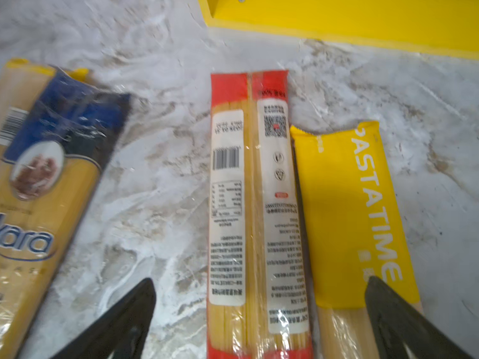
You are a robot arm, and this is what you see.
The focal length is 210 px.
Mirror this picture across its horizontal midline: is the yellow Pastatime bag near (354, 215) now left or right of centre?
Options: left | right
right
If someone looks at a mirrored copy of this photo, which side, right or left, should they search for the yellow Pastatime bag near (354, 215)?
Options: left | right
left
